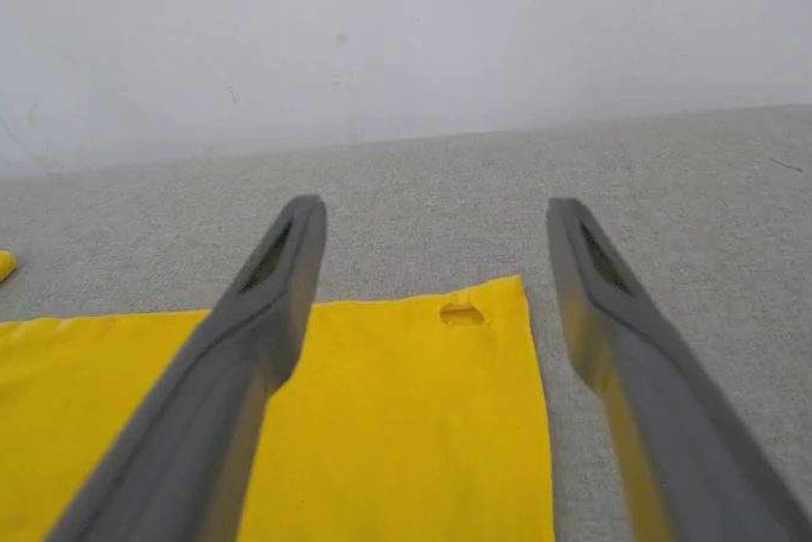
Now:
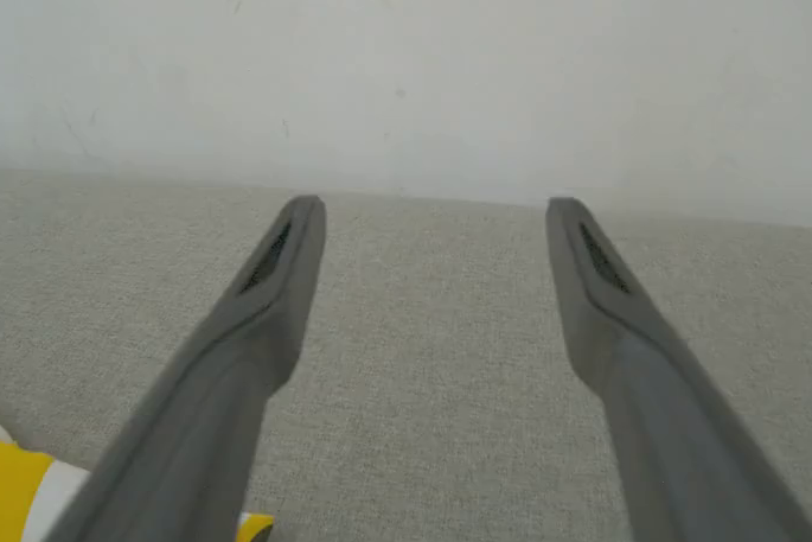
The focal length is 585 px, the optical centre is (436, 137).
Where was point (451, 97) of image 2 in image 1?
[395, 34]
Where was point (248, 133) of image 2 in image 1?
[195, 105]
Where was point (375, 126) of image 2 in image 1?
[323, 76]
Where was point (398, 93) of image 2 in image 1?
[341, 37]
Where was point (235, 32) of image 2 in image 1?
[158, 1]
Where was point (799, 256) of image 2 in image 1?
[756, 135]
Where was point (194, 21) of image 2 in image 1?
out of view
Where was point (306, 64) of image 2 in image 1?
[239, 23]
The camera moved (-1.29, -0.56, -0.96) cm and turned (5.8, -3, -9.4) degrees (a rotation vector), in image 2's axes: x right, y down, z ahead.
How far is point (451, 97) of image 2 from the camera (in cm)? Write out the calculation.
Same point in image 1: (395, 34)
Lens distortion: small
With the camera's turn undone = (395, 34) rotated by (-5.8, 3, 9.4) degrees = (438, 91)
Disparity in x = 438 - 451 = -13 px
Pixels from centre = 438 - 436 = 2 px
Depth = (focal length · move right - pixels from centre · move ahead) / disparity = (585 · (-1.29) - 2 · (-0.96)) / (-13) = (-754.65 - (-1.92)) / (-13) = -752.73 / (-13) = 57.9 cm
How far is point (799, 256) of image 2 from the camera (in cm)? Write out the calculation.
Same point in image 1: (756, 135)
Lens distortion: small
With the camera's turn undone = (756, 135) rotated by (-5.8, 3, 9.4) degrees = (791, 252)
Disparity in x = 791 - 799 = -8 px, too small to triangulate
Depth ≈ 40.4 cm
